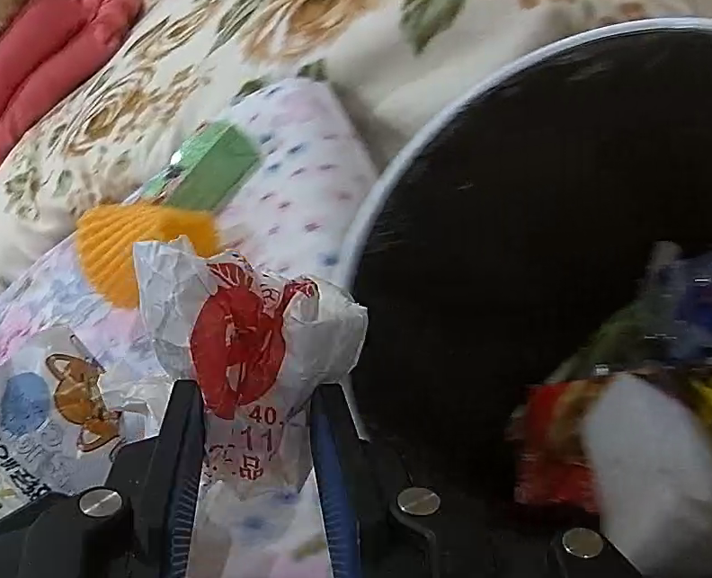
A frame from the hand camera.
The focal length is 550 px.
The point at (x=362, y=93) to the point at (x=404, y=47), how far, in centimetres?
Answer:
5.3 cm
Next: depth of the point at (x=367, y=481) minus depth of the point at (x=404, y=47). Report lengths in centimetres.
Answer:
-30.3 cm
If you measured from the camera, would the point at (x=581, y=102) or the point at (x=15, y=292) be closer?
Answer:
The point at (x=581, y=102)
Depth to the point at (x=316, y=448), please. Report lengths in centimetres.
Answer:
10.7 cm
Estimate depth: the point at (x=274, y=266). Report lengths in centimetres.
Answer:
28.4 cm
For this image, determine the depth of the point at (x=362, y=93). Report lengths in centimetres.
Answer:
42.1 cm
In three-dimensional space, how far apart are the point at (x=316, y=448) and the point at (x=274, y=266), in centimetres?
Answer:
18.6 cm
